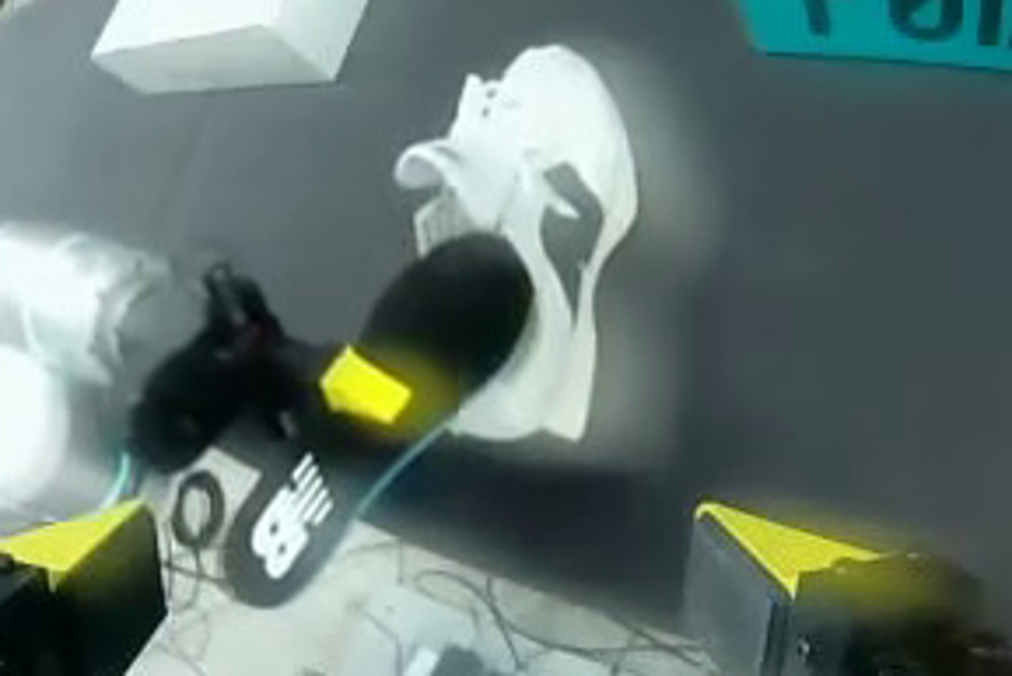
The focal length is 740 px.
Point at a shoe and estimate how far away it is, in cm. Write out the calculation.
Pixel: (534, 169)
Opposite edges: (495, 83), (575, 438)
Apparent size = √((575 - 495)² + (438 - 83)²) = 364 px
Actual size ≈ 25.0 cm
Distance = focal length · actual size / apparent size = 740 · 25.0 / 364 = 50.8 cm
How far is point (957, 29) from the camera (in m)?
0.367
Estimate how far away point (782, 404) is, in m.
0.403
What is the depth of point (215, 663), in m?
1.479
